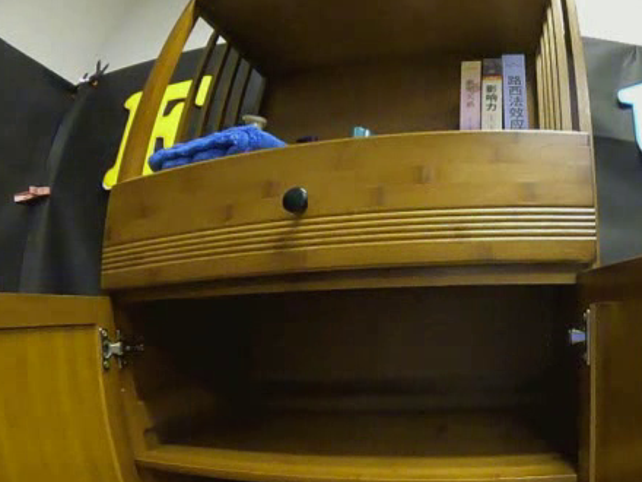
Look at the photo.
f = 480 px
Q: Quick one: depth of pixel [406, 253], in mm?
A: Its depth is about 436 mm.
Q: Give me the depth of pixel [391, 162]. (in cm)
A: I'd estimate 46.0 cm.
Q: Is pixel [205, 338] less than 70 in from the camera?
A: Yes.
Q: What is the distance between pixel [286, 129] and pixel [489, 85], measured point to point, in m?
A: Estimated: 0.402 m.
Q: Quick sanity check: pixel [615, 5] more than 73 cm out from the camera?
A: Yes.
